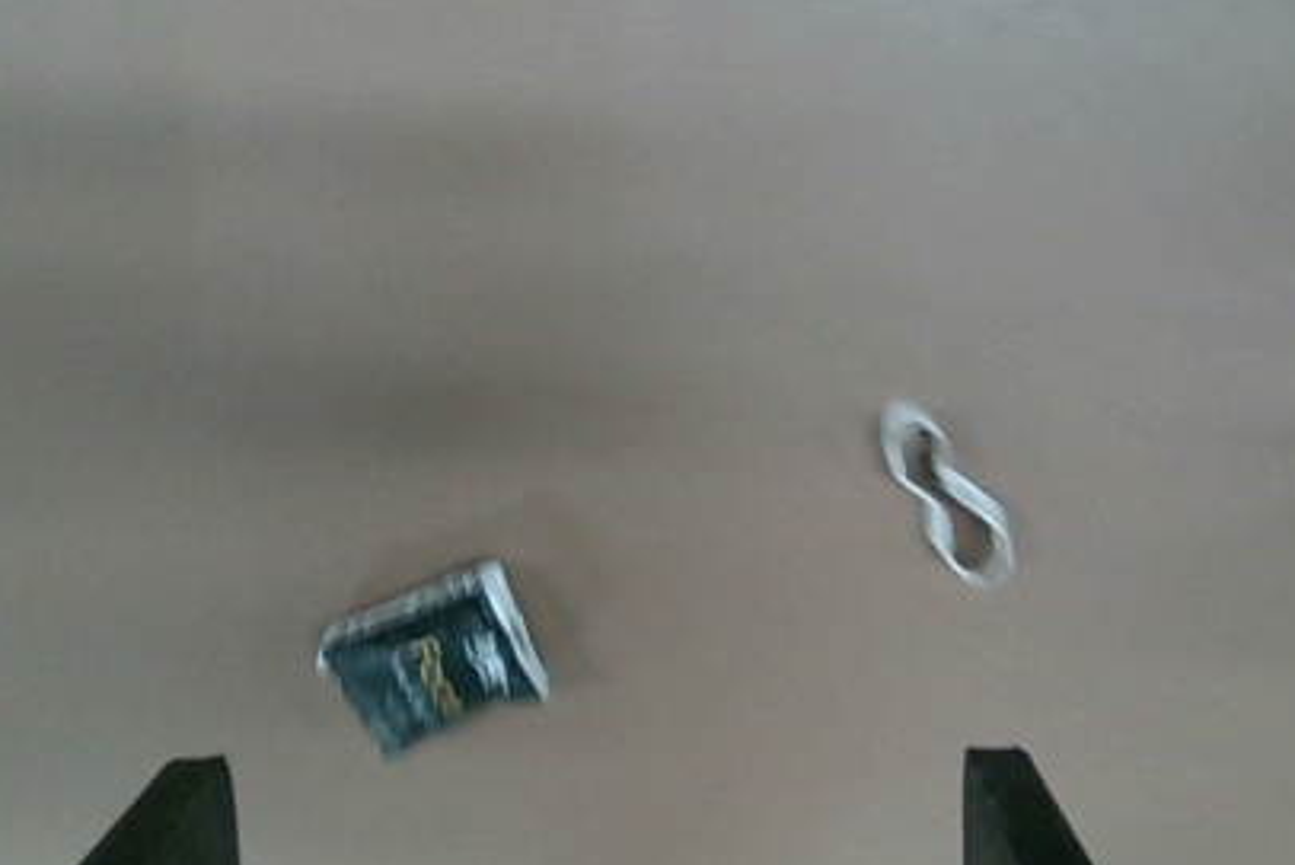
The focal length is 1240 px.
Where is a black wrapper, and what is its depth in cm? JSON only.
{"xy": [435, 662], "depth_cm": 45.9}
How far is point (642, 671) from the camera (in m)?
0.48
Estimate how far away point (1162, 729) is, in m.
0.48
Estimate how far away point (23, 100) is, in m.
0.43
